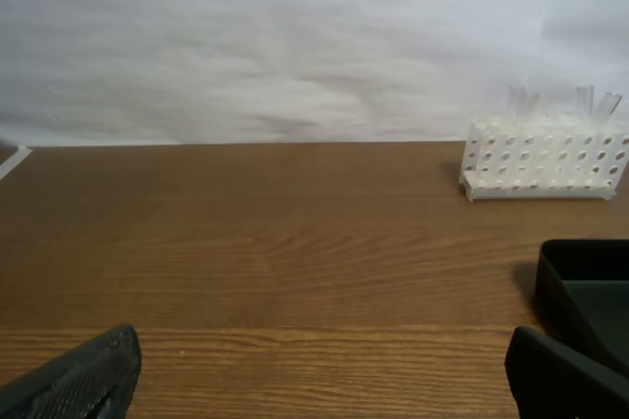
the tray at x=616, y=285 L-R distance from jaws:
right 255 mm
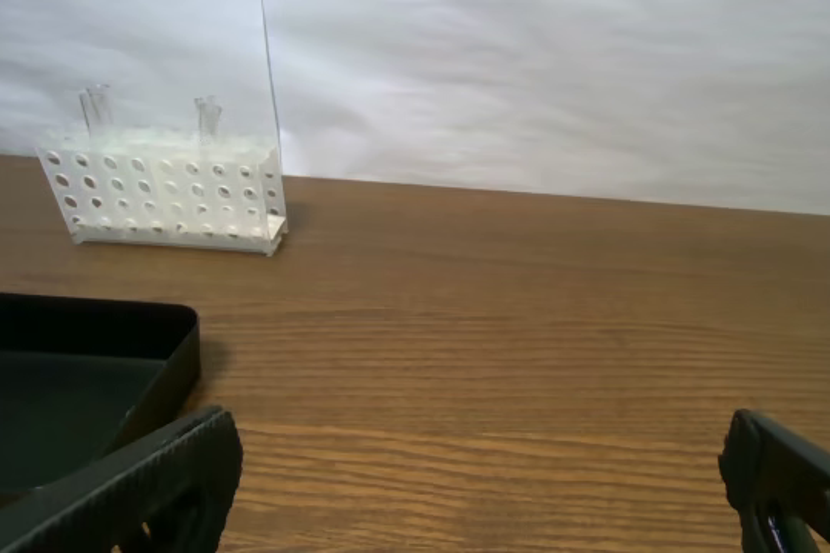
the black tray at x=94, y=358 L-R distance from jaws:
left 262 mm
